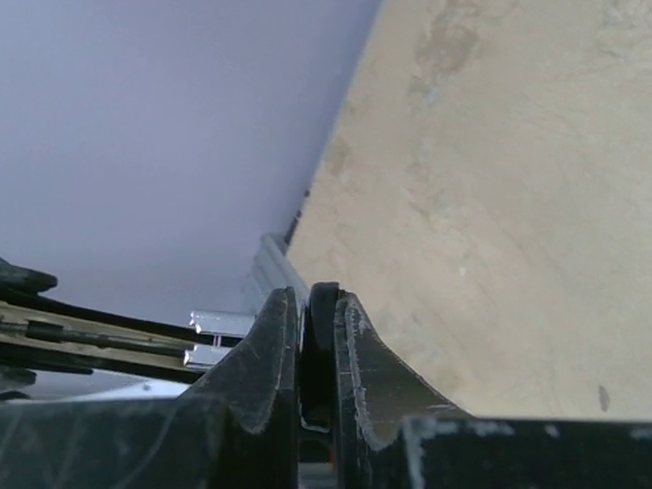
1. Is the point at x=600, y=135 nearer the camera than the point at x=118, y=46, or is it the reverse?
point at x=600, y=135
2. Distance from the point at x=530, y=334 to the silvery channel at x=85, y=334? Use centimeters.
28.9
3. farther from camera: the point at x=453, y=131 or the point at x=57, y=344?
point at x=453, y=131
4. Is it the point at x=598, y=336 or the silvery channel at x=85, y=334 that's closer to the camera?
silvery channel at x=85, y=334
5. Looking at this photo, what's the depth of the point at x=533, y=222? Use centimeters.
39.8
6. Give me the range from the camera to the point at x=530, y=334. Use centimeters.
38.5
7. Between the point at x=453, y=131 and the point at x=598, y=336, how far is it? Use centimeters.
21.6
